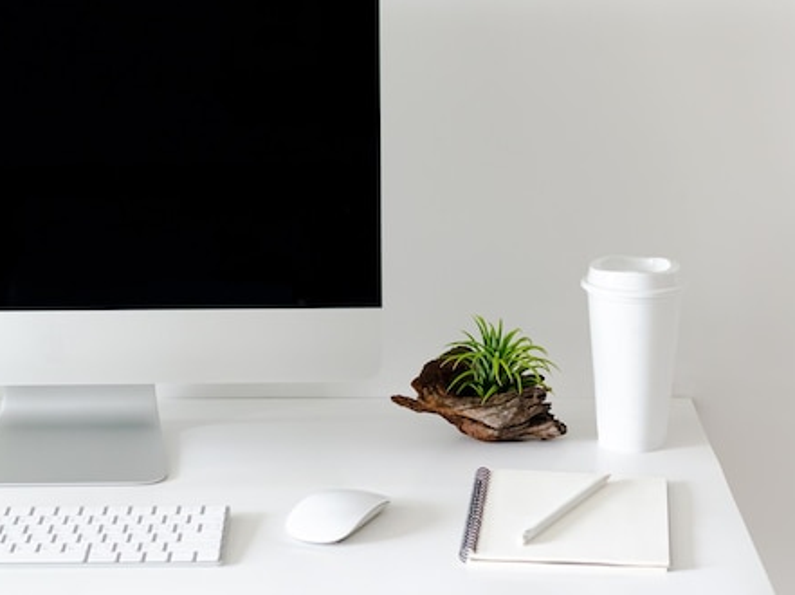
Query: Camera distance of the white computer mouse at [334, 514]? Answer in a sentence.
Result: From where the picture was taken, the white computer mouse at [334, 514] is about 1.72 m away.
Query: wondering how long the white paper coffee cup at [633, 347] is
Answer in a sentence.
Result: The estimate for the length of the white paper coffee cup at [633, 347] is 0.18 m.
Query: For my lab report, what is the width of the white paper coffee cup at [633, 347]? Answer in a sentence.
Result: The width across the white paper coffee cup at [633, 347] works out to 0.08 m.
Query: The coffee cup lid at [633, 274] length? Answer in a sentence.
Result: Physically, the coffee cup lid at [633, 274] is about 0.09 m in length.
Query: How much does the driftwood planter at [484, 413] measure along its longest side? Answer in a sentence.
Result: Measured end to end, the driftwood planter at [484, 413] is approximately 0.17 m.
